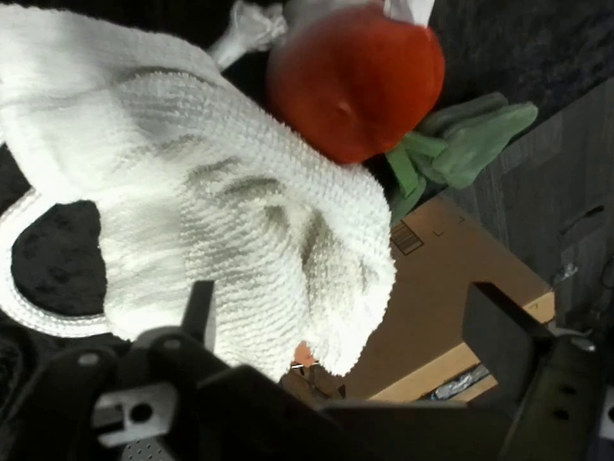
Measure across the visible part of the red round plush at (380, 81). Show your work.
Actual size ~ 7.6 cm
Opposite edges: (266, 81), (443, 81)
Size in pixels = 443 - 266 = 177 px
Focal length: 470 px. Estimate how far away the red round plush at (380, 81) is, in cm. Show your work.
Depth = focal length * actual size / size in pixels = 470 * 7.6 / 177 = 20.2 cm
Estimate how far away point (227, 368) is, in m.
0.099
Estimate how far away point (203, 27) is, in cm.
22.0
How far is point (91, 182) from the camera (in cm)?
21.5
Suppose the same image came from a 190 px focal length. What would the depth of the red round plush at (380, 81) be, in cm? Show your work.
Depth = focal length * actual size / size in pixels = 190 * 7.6 / 177 = 8.2 cm
